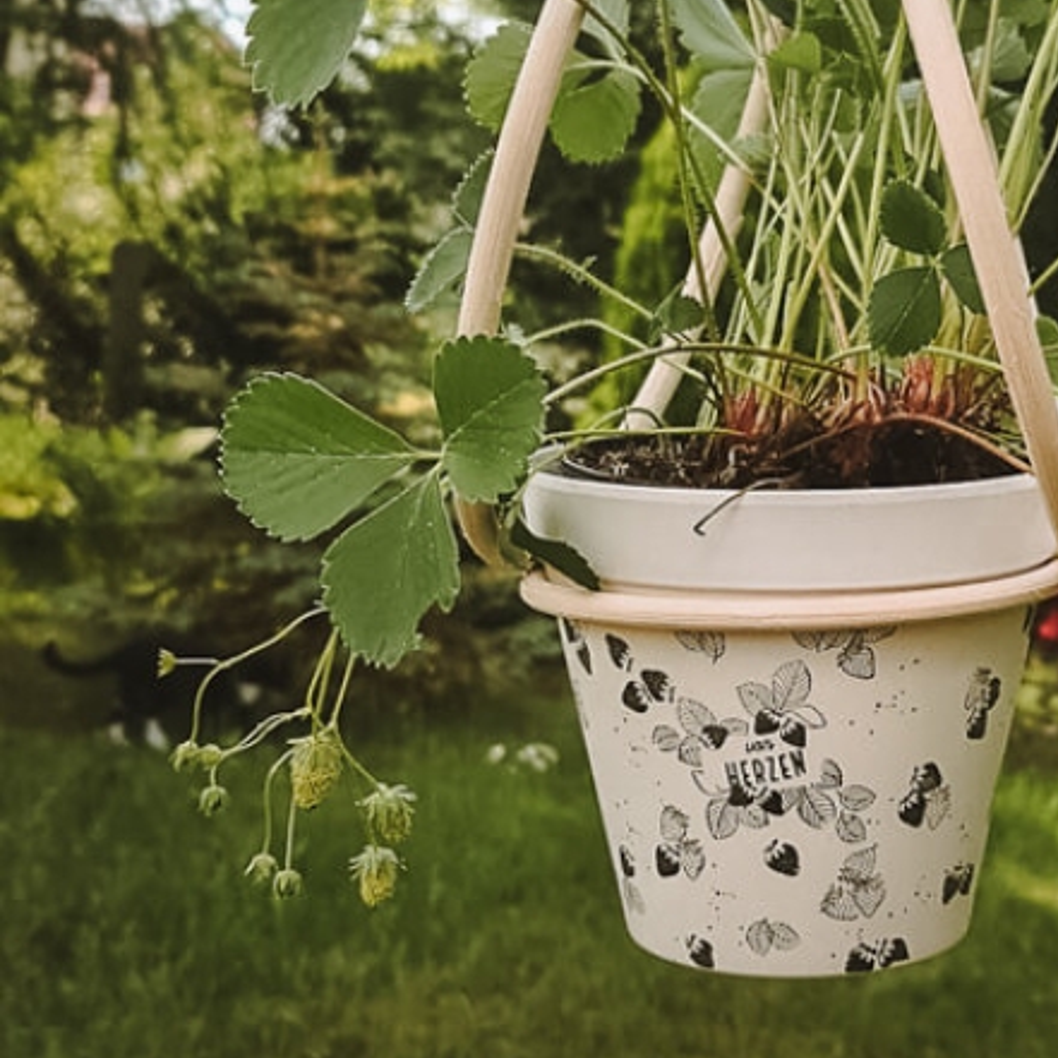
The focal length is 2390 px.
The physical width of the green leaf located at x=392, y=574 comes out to 4.0 centimeters.
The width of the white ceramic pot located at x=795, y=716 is 15.9 centimeters.
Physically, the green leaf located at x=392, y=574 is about 5.7 centimeters in length.
